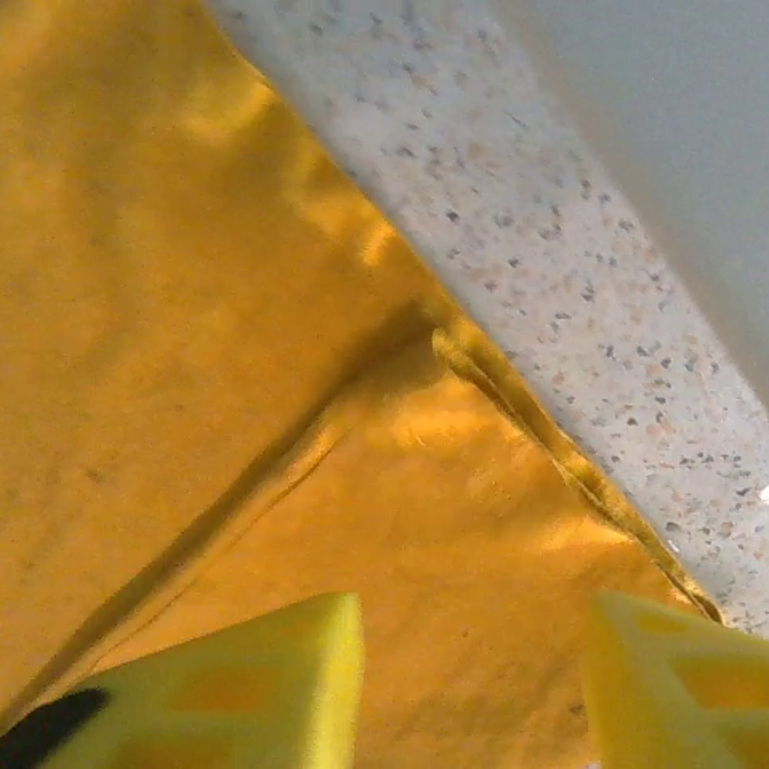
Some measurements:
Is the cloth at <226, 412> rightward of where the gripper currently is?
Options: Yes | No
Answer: No
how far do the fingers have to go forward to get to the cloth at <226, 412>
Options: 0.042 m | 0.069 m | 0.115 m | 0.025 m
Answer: 0.069 m
